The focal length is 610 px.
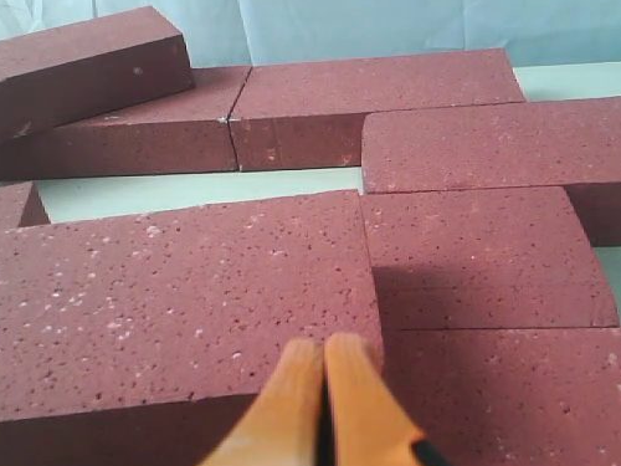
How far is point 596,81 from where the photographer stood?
594mm

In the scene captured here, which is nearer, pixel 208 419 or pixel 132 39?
pixel 208 419

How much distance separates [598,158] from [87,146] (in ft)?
1.308

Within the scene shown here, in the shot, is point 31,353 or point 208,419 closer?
point 208,419

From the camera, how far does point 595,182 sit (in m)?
0.373

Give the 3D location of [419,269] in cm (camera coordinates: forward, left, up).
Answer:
(32.7, -5.8, -1.9)

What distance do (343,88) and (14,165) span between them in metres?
0.294

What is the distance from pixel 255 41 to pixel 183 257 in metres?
0.495

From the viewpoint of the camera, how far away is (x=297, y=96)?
0.526 m

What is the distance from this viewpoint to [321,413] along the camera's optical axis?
0.315 feet

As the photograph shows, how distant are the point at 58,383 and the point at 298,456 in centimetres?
17.4

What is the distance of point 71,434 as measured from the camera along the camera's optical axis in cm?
22.0

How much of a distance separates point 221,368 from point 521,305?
0.156m

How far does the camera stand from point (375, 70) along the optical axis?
55.3 cm

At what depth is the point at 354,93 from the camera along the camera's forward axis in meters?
0.517

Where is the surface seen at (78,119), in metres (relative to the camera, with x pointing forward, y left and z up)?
(0.520, 0.193, 0.095)

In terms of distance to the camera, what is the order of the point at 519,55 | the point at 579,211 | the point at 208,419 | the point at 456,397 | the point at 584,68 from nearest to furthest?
the point at 208,419
the point at 456,397
the point at 579,211
the point at 584,68
the point at 519,55

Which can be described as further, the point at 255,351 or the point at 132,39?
the point at 132,39

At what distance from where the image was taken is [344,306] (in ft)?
0.775

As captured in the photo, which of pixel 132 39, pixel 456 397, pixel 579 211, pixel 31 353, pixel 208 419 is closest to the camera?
pixel 208 419

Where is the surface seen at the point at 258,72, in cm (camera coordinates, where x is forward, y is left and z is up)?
(57.7, 4.9, 15.1)

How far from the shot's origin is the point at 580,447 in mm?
235

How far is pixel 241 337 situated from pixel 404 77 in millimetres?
367
